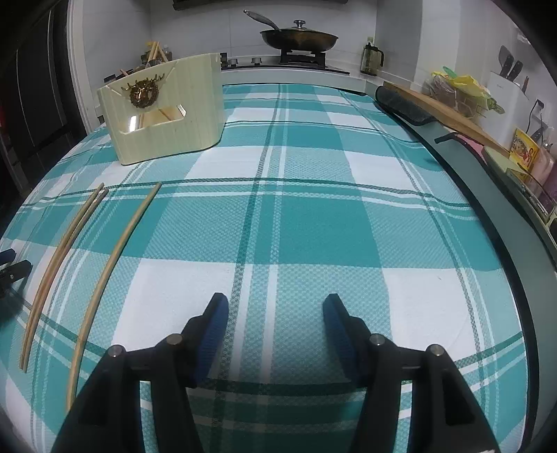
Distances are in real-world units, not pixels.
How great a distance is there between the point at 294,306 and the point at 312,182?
125 millimetres

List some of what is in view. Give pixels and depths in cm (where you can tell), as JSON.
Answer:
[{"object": "holder", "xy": [195, 115], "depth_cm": 20.9}, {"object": "lidded wok", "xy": [299, 38]}, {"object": "chopsticks", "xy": [104, 282], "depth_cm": 12.4}, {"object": "wooden board", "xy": [446, 108]}]

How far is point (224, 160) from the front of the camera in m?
0.227

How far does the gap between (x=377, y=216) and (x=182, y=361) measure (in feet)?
0.572

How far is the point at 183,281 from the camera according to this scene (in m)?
0.132

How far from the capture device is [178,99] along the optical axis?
187mm

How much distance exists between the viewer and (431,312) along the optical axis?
0.113 m

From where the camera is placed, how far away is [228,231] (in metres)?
0.160

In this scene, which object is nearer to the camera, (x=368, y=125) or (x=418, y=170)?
(x=418, y=170)

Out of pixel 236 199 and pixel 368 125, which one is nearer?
pixel 236 199

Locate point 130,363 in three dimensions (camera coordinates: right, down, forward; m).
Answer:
(-0.058, 0.049, 0.060)

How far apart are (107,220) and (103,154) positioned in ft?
0.755

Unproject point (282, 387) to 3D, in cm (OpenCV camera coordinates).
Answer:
(0.4, 7.6, 9.3)

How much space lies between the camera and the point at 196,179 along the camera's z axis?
20.5cm

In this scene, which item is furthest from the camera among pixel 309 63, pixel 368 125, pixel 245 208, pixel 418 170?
pixel 309 63

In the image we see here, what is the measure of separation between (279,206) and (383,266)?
96 millimetres

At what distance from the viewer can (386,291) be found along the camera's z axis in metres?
0.126

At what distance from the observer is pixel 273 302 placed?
12.4 cm
